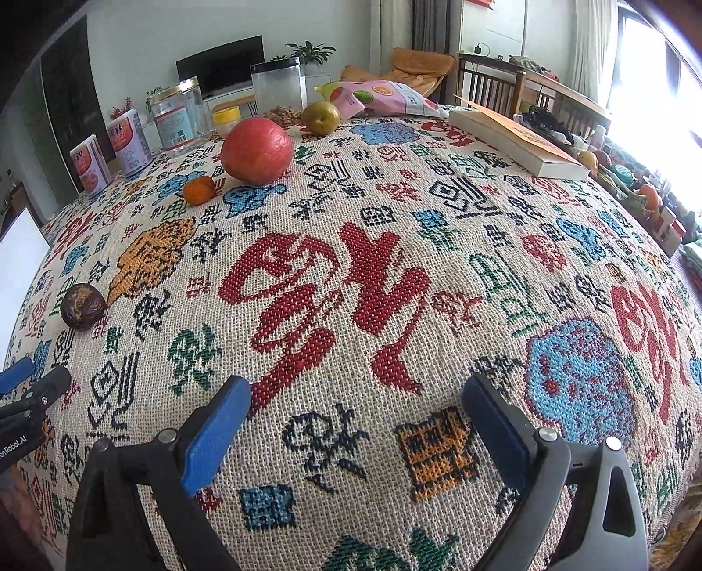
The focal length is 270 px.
Question: How far from the red fruit at pixel (257, 150) is the greenish pear at pixel (323, 117) (inches)?
Answer: about 5.7 in

Question: Which is the more faraway one, the red fruit at pixel (257, 150) or the book at pixel (518, 141)?
Answer: the book

Question: The greenish pear at pixel (323, 117) is how far from the camera (inches)?
Answer: about 10.9 in

Question: I'm wondering how far the book at pixel (518, 141) is from the surface at (380, 394). Use inches.
Answer: about 13.5 in

Question: I'm trying to figure out if the surface at (524, 122) or the snack bag at pixel (386, 99) is closer to the camera. Which?
Answer: the snack bag at pixel (386, 99)

Question: Please report the distance between the lens and the surface at (334, 237). Use inches.
Answer: about 6.8 in

Question: What depth does the camera see the surface at (352, 421) at (inches)?
Answer: about 4.1 in

Question: Give me the range from the camera to the surface at (253, 175). Use inches.
Answer: about 7.9 in

